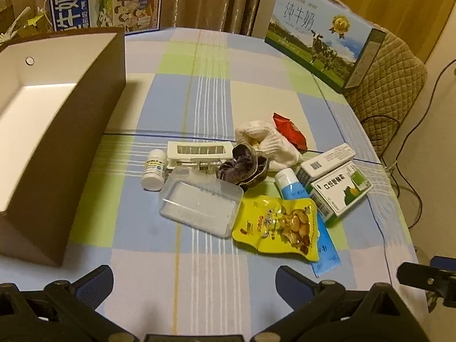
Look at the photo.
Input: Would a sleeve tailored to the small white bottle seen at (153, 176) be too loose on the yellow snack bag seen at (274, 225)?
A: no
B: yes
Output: A
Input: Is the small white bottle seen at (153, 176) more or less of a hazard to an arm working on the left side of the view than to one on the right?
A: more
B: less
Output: A
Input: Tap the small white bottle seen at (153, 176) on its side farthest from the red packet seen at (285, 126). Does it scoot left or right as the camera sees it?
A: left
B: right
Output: B
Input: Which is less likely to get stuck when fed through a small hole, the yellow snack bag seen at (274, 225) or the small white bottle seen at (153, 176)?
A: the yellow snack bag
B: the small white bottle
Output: B
